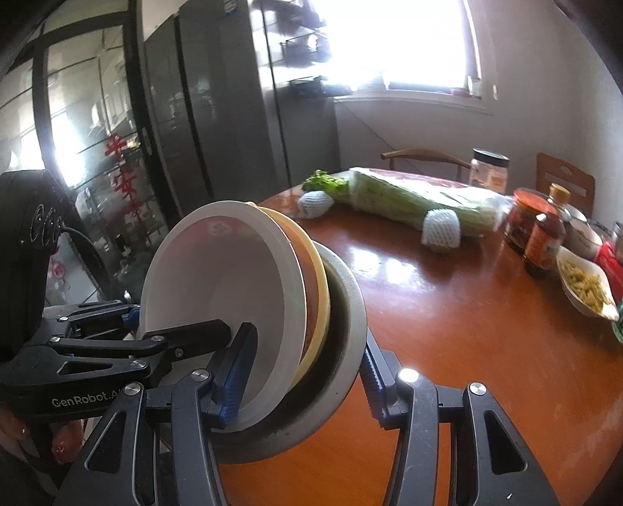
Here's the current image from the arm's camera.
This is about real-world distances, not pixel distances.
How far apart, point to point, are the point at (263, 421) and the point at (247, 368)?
around 1.0 inches

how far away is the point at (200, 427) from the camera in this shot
around 2.0 inches

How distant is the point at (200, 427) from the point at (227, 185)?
around 46.5 inches

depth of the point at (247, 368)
around 3.7 inches

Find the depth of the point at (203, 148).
around 40.0 inches

